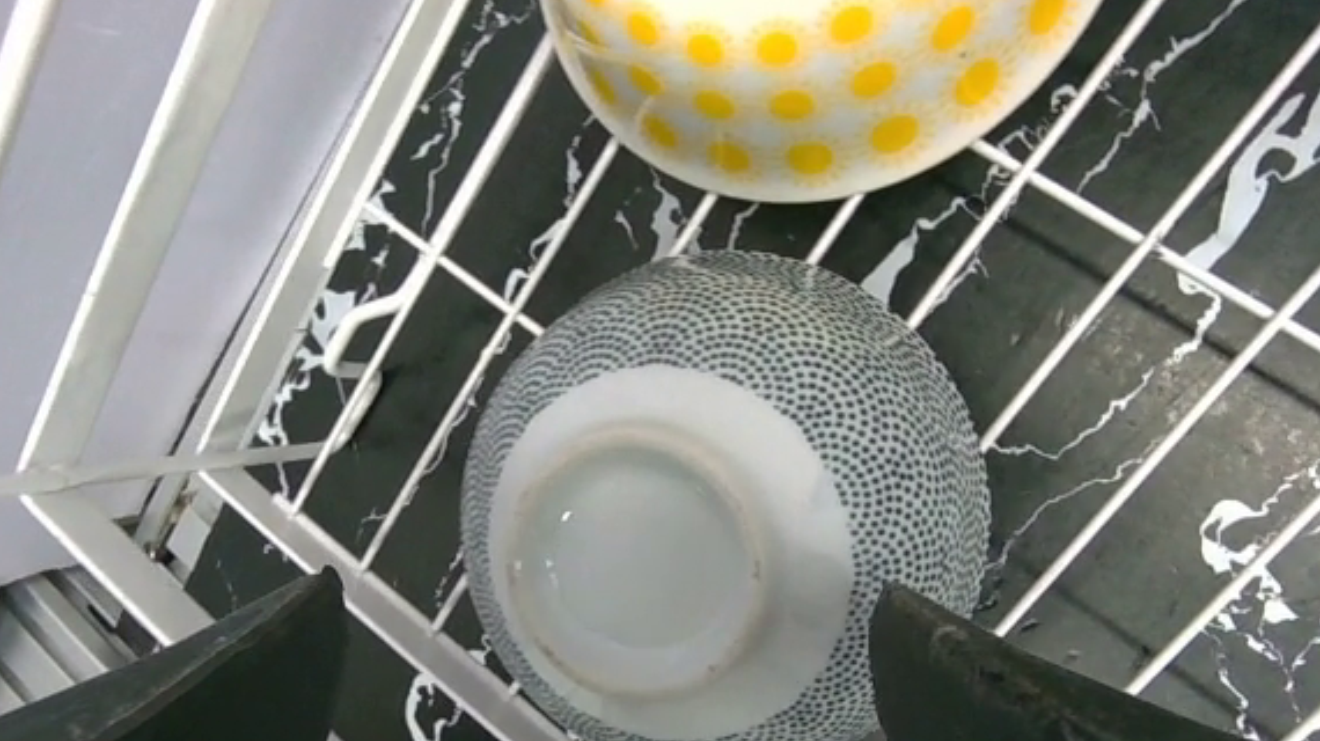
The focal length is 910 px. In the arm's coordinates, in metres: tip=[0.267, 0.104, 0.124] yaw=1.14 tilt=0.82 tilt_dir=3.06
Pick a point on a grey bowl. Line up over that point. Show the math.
Grey bowl: at (726, 536)
Going straight down, the gripper lands at: (617, 593)
Gap right in the picture ≈ 0.019 m
Gap up in the picture ≈ 0.011 m
Picture right, in the arm's axes = (cos(yaw), sin(yaw)) = (cos(1.14), sin(1.14)) = (0.418, 0.909)
Picture up, in the arm's axes = (-sin(yaw), cos(yaw)) = (-0.909, 0.418)
Move = gap right * picture right + gap up * picture up = 0.019 * (0.418, 0.909) + 0.011 * (-0.909, 0.418) = (-0.002, 0.022) m
Target = tip + move = (0.267, 0.104) + (-0.002, 0.022) = (0.265, 0.126) m
Distance to move = sqrt((-0.002)^2 + 0.022^2) = 0.022 m
Lined up to begin with (within 0.02 m)? 0.022 >= 0.02, so no
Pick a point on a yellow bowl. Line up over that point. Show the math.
Yellow bowl: at (830, 42)
Going straight down, the gripper lands at: (617, 593)
Gap right in the picture ≈ 0.030 m
Gap up in the picture ≈ 0.092 m
Picture right, in the arm's axes = (cos(yaw), sin(yaw)) = (cos(1.14), sin(1.14)) = (0.418, 0.909)
Picture up, in the arm's axes = (-sin(yaw), cos(yaw)) = (-0.909, 0.418)
Move = gap right * picture right + gap up * picture up = 0.030 * (0.418, 0.909) + 0.092 * (-0.909, 0.418) = (-0.071, 0.066) m
Target = tip + move = (0.267, 0.104) + (-0.071, 0.066) = (0.196, 0.170) m
Distance to move = sqrt((-0.071)^2 + 0.066^2) = 0.097 m
Lined up to begin with (within 0.02 m)? 0.097 >= 0.02, so no
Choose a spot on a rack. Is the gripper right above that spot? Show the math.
Rack: at (323, 221)
Going straight down, the gripper lands at: (617, 593)
Gap right in the picture ≈ -0.104 m
Gap up in the picture ≈ 0.077 m
Picture right, in the arm's axes = (cos(yaw), sin(yaw)) = (cos(1.14), sin(1.14)) = (0.418, 0.909)
Picture up, in the arm's axes = (-sin(yaw), cos(yaw)) = (-0.909, 0.418)
Move = gap right * picture right + gap up * picture up = -0.104 * (0.418, 0.909) + 0.077 * (-0.909, 0.418) = (-0.113, -0.062) m
Target = tip + move = (0.267, 0.104) + (-0.113, -0.062) = (0.154, 0.042) m
Distance to move = sqrt((-0.113)^2 + (-0.062)^2) = 0.129 m
Lined up (within 0.02 m)? 0.129 >= 0.02, so no
